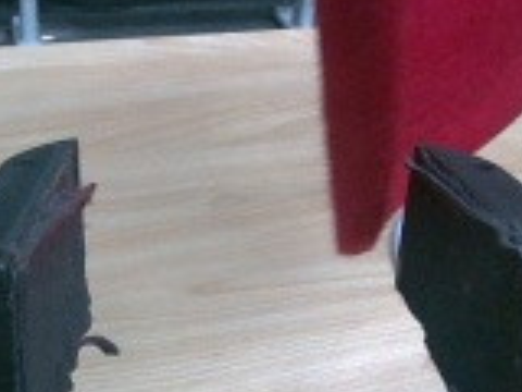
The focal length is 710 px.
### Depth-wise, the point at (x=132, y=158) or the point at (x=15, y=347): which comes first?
The point at (x=15, y=347).

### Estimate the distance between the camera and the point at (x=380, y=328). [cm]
31.0 centimetres.

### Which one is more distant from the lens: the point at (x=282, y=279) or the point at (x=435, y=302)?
The point at (x=282, y=279).

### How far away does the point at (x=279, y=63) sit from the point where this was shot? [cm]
49.6 centimetres.

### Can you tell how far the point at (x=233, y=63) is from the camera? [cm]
48.6 centimetres.

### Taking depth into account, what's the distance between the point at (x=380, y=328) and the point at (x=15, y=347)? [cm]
25.3 centimetres.

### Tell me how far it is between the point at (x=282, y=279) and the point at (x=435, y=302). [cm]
22.7 centimetres.

